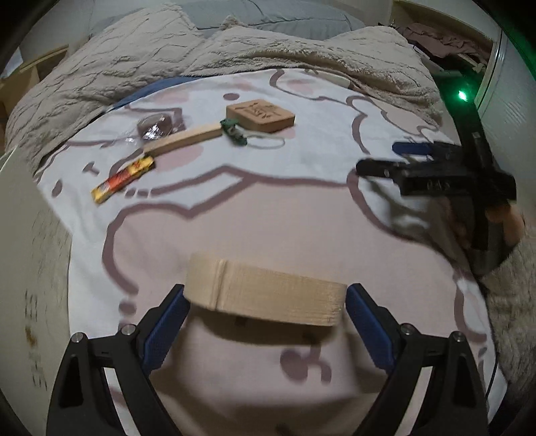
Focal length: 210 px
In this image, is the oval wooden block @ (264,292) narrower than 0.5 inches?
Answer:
Nope.
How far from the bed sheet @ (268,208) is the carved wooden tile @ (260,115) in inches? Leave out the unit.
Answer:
5.2
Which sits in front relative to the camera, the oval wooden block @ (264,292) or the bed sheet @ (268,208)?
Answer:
oval wooden block
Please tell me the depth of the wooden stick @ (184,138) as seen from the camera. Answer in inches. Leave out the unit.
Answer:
8.1
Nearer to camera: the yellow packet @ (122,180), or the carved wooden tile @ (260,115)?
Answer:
yellow packet
